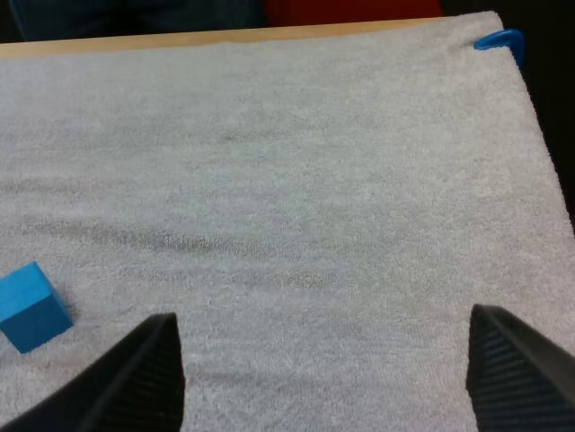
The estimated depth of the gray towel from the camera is 17.5 inches.
